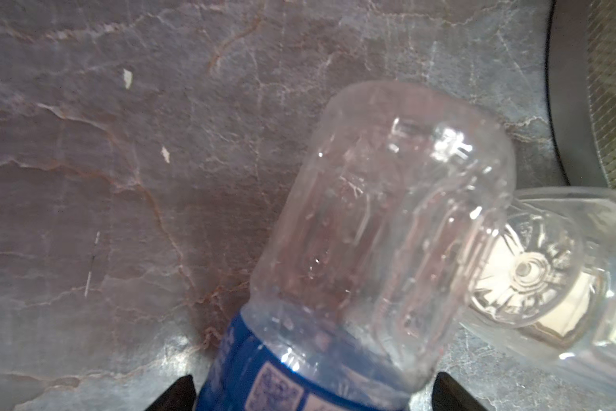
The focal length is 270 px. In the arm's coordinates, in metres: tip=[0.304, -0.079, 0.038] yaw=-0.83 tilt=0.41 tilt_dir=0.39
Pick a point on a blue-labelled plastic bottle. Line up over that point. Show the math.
Blue-labelled plastic bottle: pixel (307, 396)
Where the gripper would land: (311, 391)
Offset right in the picture ≈ -0.005 m
Offset up in the picture ≈ 0.015 m
Picture right, in the arm's axes = (cos(yaw), sin(yaw)) = (cos(-0.83), sin(-0.83)) = (0.675, -0.738)
Picture up, in the arm's axes = (-sin(yaw), cos(yaw)) = (0.738, 0.675)
Move = offset right · picture right + offset up · picture up = -0.005 · (0.675, -0.738) + 0.015 · (0.738, 0.675) = (0.008, 0.014) m
Target = tip + move = (0.304, -0.079) + (0.008, 0.014) = (0.312, -0.065) m
Length of the move = √(0.008² + 0.014²) = 0.016 m
Lined up before the move (within 0.02 m)? 0.016 < 0.02, so yes
